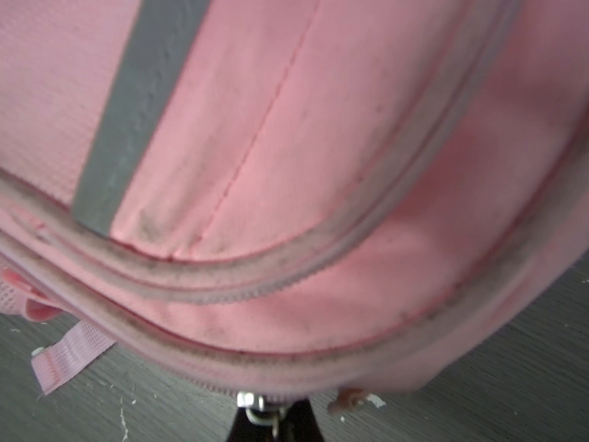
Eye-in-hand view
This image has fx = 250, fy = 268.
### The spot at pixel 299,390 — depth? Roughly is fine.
7 cm

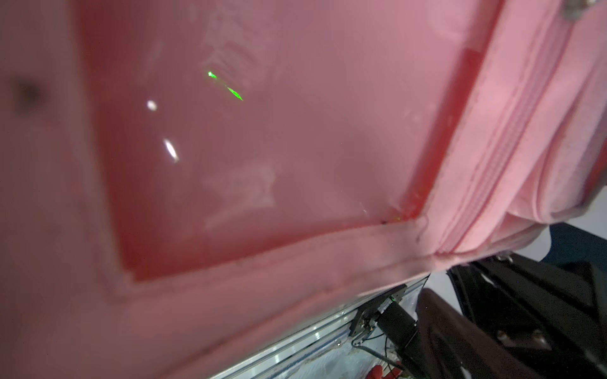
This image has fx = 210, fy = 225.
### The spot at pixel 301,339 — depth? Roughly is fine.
30 cm

